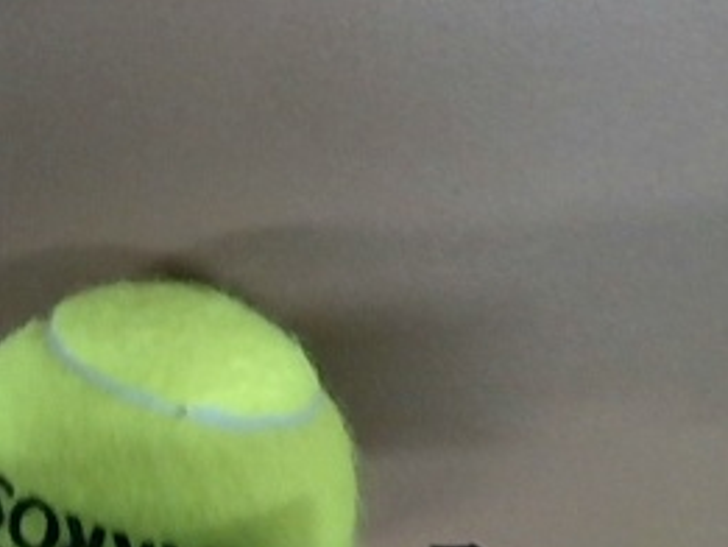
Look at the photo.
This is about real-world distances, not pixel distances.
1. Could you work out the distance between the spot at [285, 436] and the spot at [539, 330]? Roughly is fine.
3 in
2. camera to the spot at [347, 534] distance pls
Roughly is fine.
7 in
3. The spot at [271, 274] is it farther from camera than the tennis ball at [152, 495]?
yes
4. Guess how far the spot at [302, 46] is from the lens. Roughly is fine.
7 in
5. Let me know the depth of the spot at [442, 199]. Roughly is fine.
8 in
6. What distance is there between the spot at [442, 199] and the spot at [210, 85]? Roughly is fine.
2 in
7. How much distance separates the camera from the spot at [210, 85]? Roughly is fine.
7 in
